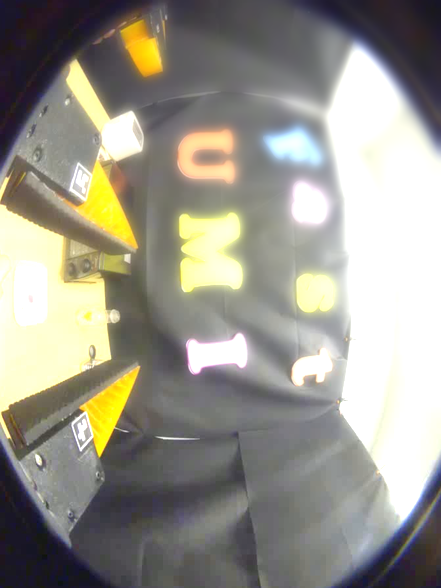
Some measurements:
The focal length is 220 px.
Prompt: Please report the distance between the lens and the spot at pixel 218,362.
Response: The camera is 93.2 centimetres from the spot at pixel 218,362.

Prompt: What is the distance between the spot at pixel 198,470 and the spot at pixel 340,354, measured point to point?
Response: It comes to 109.4 centimetres.

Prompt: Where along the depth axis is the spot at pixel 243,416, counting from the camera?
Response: Estimated at 95.2 centimetres.

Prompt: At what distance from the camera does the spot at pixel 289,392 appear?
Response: Depth: 97.5 centimetres.

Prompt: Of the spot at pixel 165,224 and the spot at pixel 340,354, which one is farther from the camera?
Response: The spot at pixel 340,354 lies farther out.

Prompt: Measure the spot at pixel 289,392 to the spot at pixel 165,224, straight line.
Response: About 110.4 centimetres apart.

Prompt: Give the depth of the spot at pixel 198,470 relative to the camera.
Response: Looks like 67.4 centimetres.

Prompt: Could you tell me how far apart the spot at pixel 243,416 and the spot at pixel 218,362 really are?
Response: 35.0 centimetres or so.

